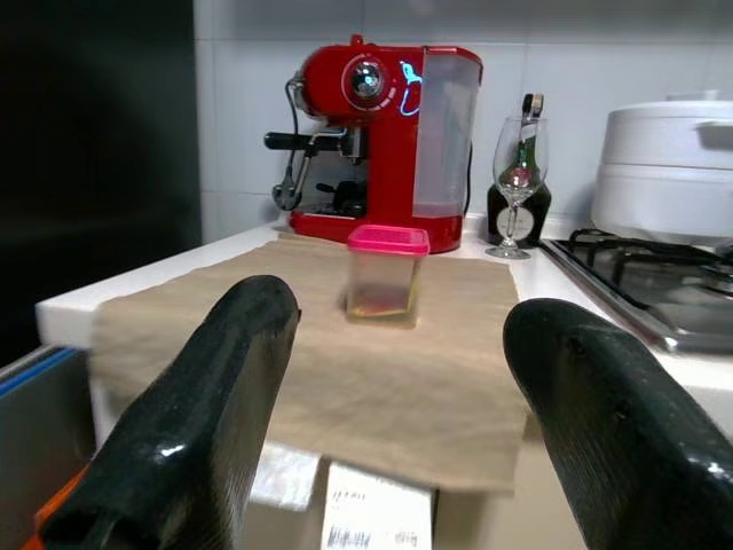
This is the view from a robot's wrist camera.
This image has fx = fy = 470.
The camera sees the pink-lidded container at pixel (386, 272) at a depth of 36.2 cm.
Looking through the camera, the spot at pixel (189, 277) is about 47.0 cm away.
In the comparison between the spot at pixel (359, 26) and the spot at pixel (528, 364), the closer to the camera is the spot at pixel (528, 364).
